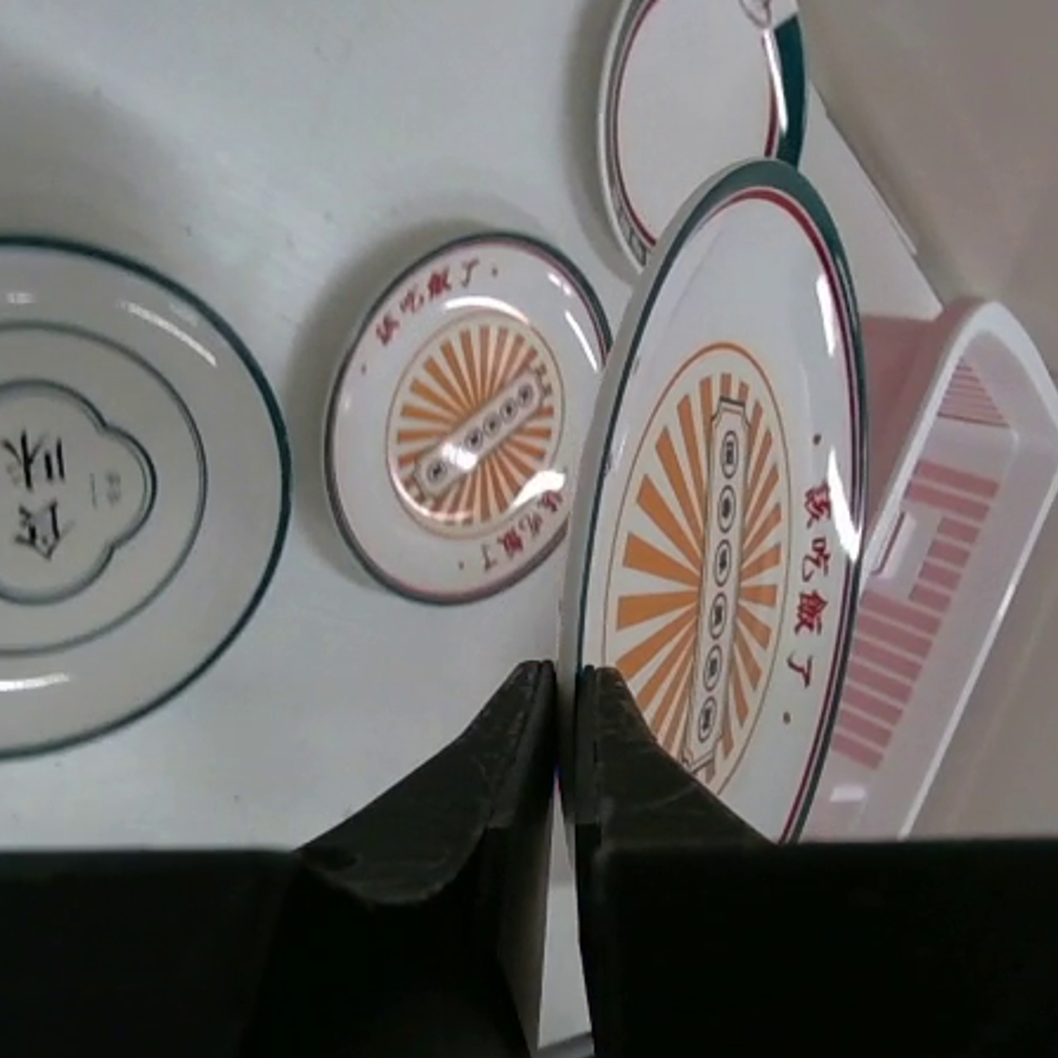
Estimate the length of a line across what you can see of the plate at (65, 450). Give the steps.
Actual span ≈ 18.0 cm
Edge pixels: (62, 244), (62, 744)
Span in pixels = 744 − 244 = 500 px
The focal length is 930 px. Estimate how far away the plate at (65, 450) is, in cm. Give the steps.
Depth = focal length × actual span ÷ span in pixels = 930 × 18.0 ÷ 500 = 33.5 cm
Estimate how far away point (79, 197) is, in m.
0.294
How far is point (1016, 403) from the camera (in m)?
0.658
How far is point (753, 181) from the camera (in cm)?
17.1
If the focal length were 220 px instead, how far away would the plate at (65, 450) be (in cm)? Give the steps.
Depth = focal length × actual span ÷ span in pixels = 220 × 18.0 ÷ 500 = 7.9 cm
